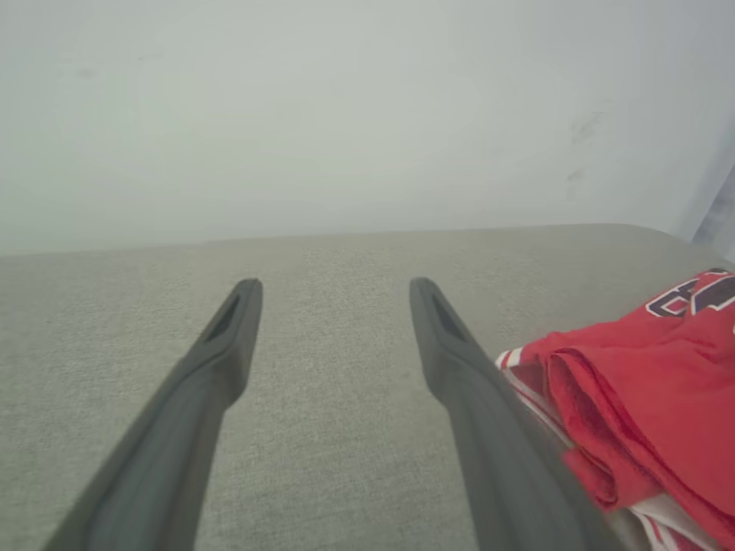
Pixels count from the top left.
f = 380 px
<question>Is it the pale wall located at (320, 115) or point (309, 251) that's farther from the camera?</question>
<answer>The pale wall located at (320, 115).</answer>
<question>10 cm: is the jersey located at (687, 413) farther than that from the camera?</question>
<answer>Yes.</answer>
<question>How far away does point (339, 291) sit from the point where this was shot?</question>
<answer>34.5 cm.</answer>
<question>Check: point (155, 164) nearer than 80 cm to camera?</question>
<answer>Yes.</answer>
<question>Is point (101, 370) farther from the camera than point (684, 473), or is it the other way around?</question>
<answer>Point (101, 370).</answer>
<question>For the log: distance between the jersey located at (687, 413) and the pale wall located at (320, 115)?</question>
<answer>54.1 cm.</answer>
<question>Order point (429, 211) and point (271, 454) by distance to the camera: which is closest?</question>
<answer>Point (271, 454).</answer>
